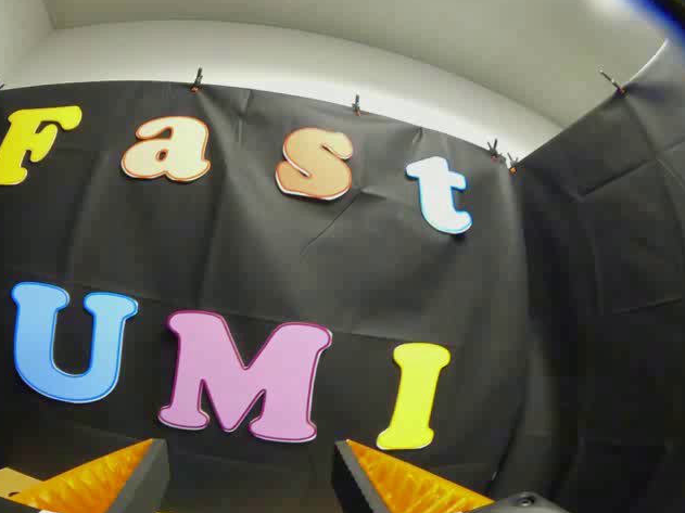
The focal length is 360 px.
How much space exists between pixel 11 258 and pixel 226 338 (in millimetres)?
593

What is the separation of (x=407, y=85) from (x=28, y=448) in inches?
104.62

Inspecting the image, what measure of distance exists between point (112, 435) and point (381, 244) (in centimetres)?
83.1

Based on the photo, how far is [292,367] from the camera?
0.69m

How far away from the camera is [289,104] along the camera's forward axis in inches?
39.77

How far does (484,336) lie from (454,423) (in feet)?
0.91

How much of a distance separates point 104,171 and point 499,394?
1286mm

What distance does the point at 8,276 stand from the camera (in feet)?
1.76

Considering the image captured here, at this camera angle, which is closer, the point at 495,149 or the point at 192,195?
the point at 192,195

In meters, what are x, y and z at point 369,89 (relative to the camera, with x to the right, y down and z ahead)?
(0.226, -1.119, 1.856)

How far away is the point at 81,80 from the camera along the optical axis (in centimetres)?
81.9

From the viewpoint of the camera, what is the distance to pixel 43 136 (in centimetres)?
65.0

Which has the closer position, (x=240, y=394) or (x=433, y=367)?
(x=240, y=394)

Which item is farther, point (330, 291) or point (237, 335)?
point (330, 291)

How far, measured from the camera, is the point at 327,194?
89.4 centimetres

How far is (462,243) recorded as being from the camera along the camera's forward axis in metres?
0.99

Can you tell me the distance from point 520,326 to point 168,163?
44.91 inches

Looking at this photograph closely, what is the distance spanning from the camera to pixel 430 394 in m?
0.79

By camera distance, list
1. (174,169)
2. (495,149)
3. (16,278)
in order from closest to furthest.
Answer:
(16,278) → (174,169) → (495,149)

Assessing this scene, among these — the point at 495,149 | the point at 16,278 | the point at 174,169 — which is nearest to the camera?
the point at 16,278

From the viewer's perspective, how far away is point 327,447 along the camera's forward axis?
0.67m

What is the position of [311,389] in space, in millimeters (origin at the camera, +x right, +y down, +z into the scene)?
(-56, 321, 691)

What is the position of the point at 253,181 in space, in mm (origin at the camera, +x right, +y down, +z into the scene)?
(-216, -218, 841)
